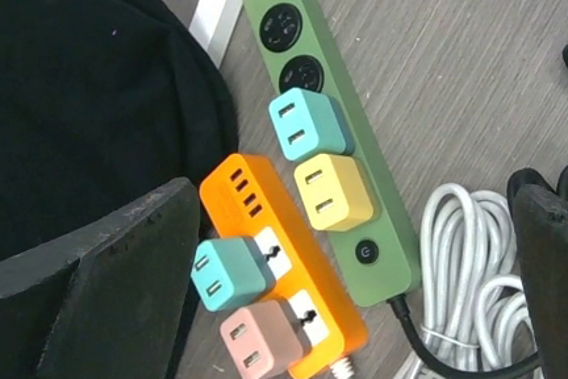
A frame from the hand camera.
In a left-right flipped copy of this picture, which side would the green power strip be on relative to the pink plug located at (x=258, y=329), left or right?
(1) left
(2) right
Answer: (1)
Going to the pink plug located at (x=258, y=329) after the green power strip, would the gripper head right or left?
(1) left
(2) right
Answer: (1)
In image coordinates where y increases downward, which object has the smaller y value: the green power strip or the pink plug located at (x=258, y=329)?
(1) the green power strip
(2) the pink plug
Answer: (1)
